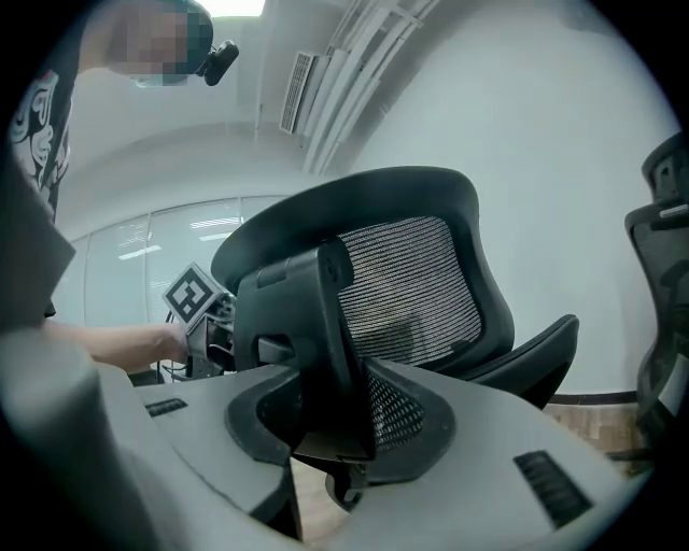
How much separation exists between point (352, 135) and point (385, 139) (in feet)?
2.368

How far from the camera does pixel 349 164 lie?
1.937 meters

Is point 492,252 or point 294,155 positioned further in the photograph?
point 294,155

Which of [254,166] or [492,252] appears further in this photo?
[254,166]

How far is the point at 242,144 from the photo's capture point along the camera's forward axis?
1.616 meters

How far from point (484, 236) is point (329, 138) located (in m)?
1.773

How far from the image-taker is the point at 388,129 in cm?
124.4

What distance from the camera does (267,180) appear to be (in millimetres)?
1718

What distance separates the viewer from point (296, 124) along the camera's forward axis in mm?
1341

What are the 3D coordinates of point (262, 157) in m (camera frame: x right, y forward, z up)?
(-1.077, 1.719, 1.505)

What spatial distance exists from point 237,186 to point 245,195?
16.6 centimetres

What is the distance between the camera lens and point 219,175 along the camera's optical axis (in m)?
1.464

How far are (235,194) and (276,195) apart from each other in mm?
473

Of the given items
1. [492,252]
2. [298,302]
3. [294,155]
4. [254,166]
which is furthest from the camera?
[294,155]

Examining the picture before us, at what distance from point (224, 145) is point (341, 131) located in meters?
1.546

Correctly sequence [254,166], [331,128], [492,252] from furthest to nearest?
1. [254,166]
2. [331,128]
3. [492,252]

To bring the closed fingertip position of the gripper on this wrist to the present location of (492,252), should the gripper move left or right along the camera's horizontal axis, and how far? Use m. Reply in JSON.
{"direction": "right", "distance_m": 0.874}

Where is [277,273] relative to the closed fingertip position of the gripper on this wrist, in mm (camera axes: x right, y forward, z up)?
(-39, -1, 53)

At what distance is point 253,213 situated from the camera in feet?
5.229

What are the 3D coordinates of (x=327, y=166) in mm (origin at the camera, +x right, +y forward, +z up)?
(-231, 1937, 1429)

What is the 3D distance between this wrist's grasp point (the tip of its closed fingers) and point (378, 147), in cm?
191.6

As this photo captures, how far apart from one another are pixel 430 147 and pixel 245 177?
6.378ft

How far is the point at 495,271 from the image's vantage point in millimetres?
761

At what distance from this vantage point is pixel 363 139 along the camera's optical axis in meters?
1.586

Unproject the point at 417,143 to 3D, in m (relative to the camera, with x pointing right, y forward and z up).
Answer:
(0.576, 1.038, 1.040)
